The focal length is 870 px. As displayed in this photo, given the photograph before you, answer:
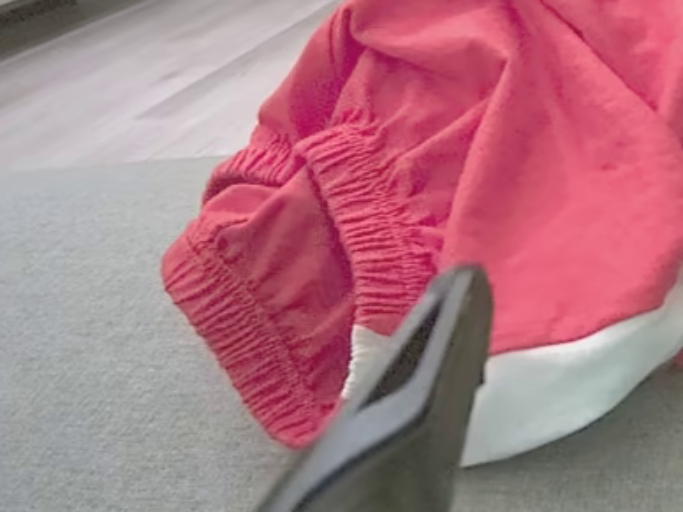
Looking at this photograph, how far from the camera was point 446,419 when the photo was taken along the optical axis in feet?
0.30

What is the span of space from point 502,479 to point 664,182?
9.5 cm

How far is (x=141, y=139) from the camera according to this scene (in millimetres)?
1887

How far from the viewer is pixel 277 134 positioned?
327 mm

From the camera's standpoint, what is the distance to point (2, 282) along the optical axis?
1.456 ft

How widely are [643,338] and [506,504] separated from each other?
5.9 centimetres

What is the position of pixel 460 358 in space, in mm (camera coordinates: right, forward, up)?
(12, 96, -11)

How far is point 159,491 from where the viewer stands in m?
0.29

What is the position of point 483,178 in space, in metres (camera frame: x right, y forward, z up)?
(0.039, 0.248, 0.022)

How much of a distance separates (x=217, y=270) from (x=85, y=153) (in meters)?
1.70

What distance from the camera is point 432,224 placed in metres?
0.27

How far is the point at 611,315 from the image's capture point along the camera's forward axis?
0.714 ft

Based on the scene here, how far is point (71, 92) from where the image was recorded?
2320mm

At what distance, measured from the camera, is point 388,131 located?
0.921 ft

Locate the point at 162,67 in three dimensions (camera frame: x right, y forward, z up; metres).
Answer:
(-0.414, 2.382, 0.465)

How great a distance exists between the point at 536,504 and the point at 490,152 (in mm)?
99
